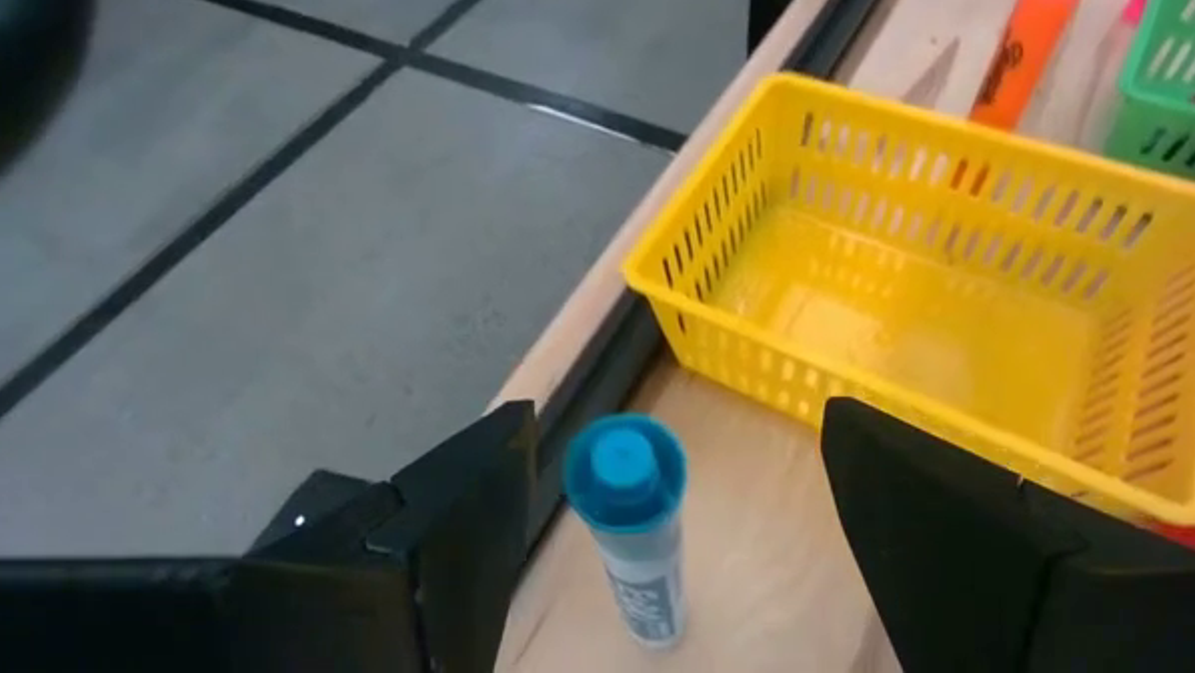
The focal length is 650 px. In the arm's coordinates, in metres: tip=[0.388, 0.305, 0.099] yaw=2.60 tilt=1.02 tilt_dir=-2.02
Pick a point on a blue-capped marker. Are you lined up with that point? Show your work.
Blue-capped marker: pixel (627, 533)
Spot straight below the gripper: (714, 598)
Gap right in the image: about -0.010 m
Gap up in the image: about -0.019 m (measured in the arm's xy plane; from this camera angle, the point appears above the landing spot)
Image right, in the arm's axes = (cos(yaw), sin(yaw)) = (cos(2.60), sin(2.60)) = (-0.857, 0.516)
Image up, in the arm's axes = (-sin(yaw), cos(yaw)) = (-0.516, -0.857)
Move = gap right * image right + gap up * image up = -0.010 * (-0.857, 0.516) + (-0.019) * (-0.516, -0.857) = (0.018, 0.011) m
Target = tip + move = (0.388, 0.305) + (0.018, 0.011) = (0.406, 0.316) m
Length of the move = sqrt(0.018^2 + 0.011^2) = 0.021 m
Lined up (within 0.02 m)? 0.021 >= 0.02, so no
